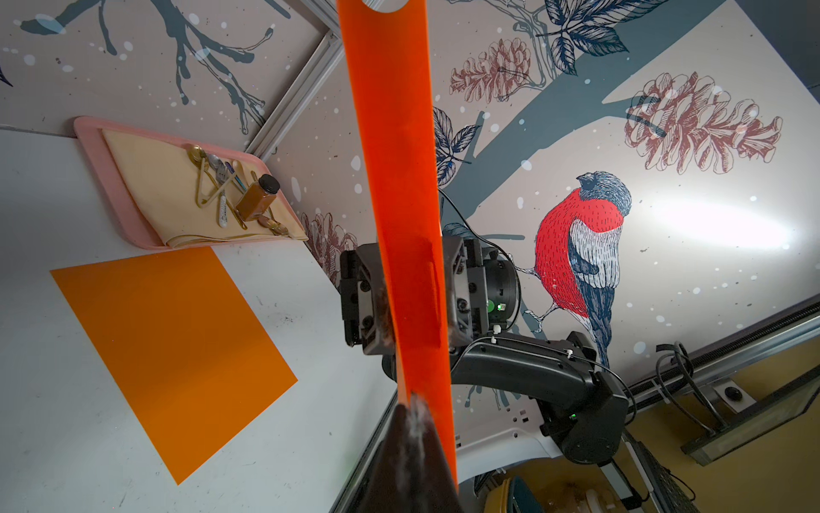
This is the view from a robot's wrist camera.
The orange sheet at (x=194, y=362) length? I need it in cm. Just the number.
29.2

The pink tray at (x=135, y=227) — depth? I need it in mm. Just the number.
460

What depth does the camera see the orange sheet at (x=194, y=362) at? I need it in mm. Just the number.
420

